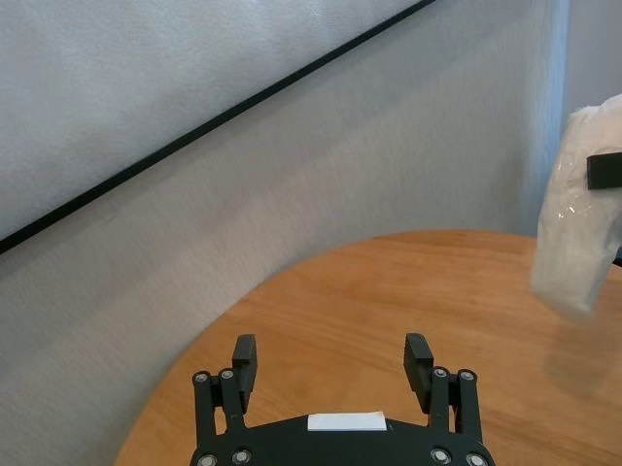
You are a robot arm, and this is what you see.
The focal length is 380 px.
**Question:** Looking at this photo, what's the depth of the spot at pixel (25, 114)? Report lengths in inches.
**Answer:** 13.9 in

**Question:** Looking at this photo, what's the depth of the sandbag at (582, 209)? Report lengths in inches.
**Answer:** 8.5 in

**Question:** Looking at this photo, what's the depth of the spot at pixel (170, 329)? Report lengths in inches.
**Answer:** 20.5 in

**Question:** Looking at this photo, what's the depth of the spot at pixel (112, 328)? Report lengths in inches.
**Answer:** 18.6 in

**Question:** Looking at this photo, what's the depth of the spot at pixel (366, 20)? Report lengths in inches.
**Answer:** 22.0 in

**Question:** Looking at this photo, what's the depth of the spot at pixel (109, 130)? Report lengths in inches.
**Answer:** 15.7 in

